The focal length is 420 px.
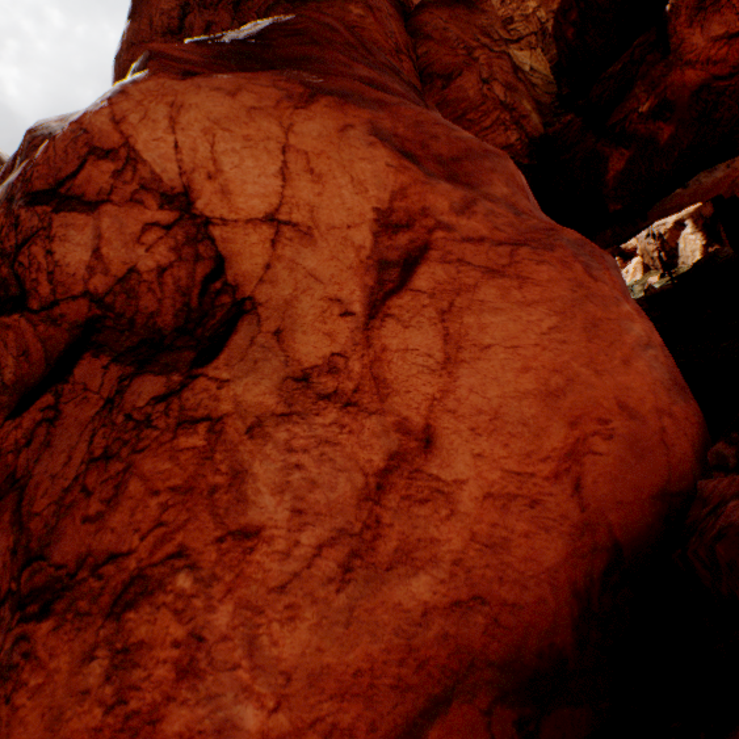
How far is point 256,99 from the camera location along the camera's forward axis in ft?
26.6

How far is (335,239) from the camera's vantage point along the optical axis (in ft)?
24.6

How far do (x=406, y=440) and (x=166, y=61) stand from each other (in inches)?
379

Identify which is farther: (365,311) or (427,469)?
(365,311)

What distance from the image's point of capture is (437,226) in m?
7.70

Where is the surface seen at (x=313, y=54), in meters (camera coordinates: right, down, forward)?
(-1.46, -8.19, 10.57)

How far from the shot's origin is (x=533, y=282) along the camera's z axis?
7.75 m

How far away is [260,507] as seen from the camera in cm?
550

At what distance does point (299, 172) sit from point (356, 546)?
6432 millimetres

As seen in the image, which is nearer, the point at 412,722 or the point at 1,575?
the point at 412,722

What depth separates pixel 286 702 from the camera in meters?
4.75

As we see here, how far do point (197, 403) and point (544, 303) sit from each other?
6078 mm

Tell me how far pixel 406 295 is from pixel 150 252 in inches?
184

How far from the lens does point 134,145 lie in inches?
297

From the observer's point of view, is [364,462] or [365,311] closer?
[364,462]

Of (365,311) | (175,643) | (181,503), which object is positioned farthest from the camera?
(365,311)

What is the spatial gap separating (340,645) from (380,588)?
784 mm

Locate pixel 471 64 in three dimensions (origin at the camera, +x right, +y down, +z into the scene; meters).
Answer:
(5.02, -14.95, 20.13)

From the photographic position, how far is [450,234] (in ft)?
25.3

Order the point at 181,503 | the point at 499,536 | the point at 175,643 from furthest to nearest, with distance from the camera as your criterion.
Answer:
the point at 499,536 → the point at 181,503 → the point at 175,643

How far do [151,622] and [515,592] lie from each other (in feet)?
15.2

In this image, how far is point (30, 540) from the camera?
18.8 ft

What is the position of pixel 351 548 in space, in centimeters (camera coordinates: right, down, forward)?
(-24, 231, 555)
